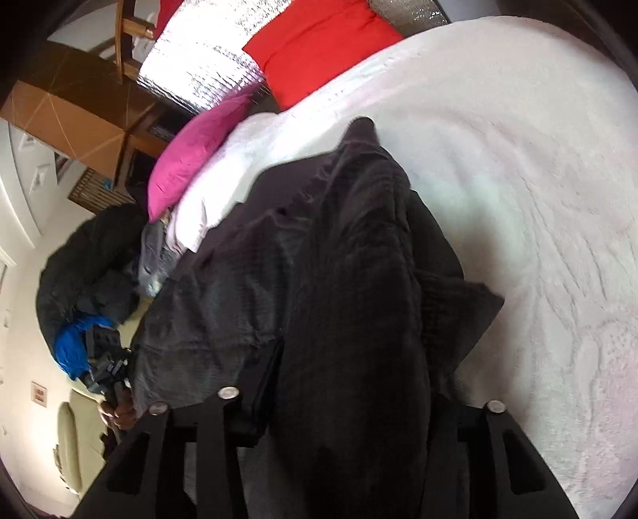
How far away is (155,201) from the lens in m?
0.61

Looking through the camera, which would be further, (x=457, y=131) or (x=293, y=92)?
(x=293, y=92)

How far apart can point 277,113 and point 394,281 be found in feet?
2.40

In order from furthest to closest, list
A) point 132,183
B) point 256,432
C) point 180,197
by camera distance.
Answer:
point 132,183 → point 180,197 → point 256,432

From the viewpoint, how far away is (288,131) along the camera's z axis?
383mm

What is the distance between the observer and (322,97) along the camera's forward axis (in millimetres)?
366

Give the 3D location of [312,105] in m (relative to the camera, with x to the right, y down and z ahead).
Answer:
(-0.018, -0.320, 0.370)

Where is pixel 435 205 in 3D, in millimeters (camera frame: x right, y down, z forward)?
(71, -47, 139)

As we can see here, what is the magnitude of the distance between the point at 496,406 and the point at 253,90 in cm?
102.8

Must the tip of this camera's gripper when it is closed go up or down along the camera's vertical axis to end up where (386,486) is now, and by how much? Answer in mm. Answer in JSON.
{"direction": "down", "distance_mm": 21}

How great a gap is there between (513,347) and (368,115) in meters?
0.26

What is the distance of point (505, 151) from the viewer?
110 millimetres

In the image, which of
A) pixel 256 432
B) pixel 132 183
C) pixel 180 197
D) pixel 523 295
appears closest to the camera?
pixel 256 432

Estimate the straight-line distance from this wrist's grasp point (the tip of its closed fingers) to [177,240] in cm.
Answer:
79.5

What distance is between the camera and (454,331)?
0.307ft

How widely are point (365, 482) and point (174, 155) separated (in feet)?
2.34

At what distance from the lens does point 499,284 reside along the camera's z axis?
99 mm

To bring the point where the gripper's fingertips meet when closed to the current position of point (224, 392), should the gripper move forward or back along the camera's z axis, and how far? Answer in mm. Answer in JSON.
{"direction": "back", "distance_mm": 53}

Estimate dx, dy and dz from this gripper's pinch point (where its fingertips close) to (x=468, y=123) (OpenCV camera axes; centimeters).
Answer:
(11.0, -15.5, 0.5)

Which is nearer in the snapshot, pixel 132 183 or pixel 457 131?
pixel 457 131

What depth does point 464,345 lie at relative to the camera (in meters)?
0.09

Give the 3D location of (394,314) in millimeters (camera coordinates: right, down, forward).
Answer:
(27, 13, 87)

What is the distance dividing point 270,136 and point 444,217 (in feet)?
1.51

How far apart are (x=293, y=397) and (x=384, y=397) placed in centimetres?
3.3

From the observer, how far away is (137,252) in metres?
0.68

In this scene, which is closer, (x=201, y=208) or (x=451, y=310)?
(x=451, y=310)

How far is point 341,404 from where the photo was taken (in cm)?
7.2
